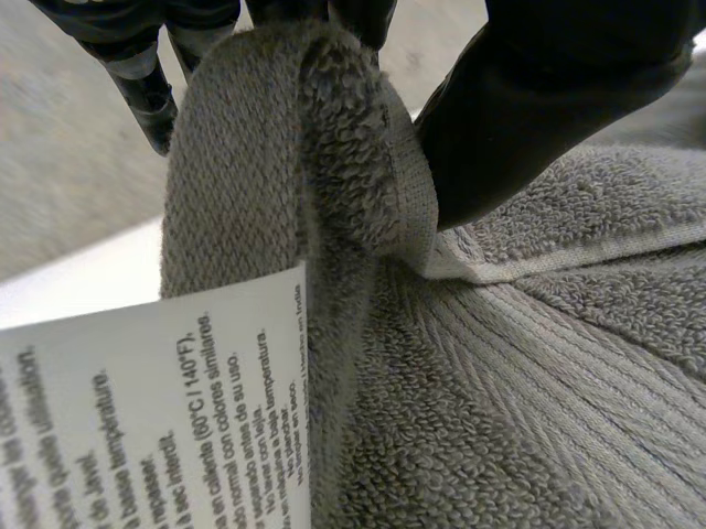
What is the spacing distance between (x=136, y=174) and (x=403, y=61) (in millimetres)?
408

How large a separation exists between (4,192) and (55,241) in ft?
0.217

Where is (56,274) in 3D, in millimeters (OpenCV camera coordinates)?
(-307, 7, 444)

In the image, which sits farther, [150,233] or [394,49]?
[394,49]

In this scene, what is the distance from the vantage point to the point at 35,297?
0.410m

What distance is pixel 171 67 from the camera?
48.5 cm

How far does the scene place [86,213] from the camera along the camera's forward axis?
1.587 ft

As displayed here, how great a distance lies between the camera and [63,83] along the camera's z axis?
44.0 cm

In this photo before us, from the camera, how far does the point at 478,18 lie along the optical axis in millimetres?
692

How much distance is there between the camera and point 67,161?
0.461m

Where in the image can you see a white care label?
(143, 408)

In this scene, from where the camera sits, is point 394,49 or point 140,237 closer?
point 140,237

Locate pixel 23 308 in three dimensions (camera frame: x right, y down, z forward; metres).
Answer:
(-0.303, 0.037, 0.394)

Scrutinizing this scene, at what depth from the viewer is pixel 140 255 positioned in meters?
0.440

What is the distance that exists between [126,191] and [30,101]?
0.120 m

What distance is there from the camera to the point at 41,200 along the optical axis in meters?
0.458
